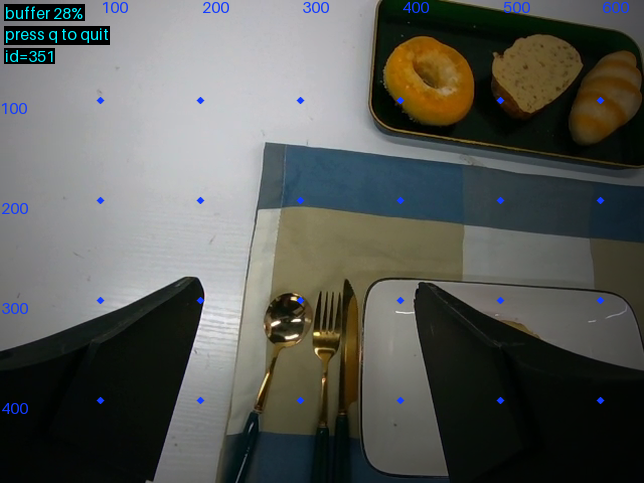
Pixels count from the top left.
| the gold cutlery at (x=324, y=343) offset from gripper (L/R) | right: 0.8 cm |
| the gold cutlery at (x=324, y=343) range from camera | 34.2 cm |
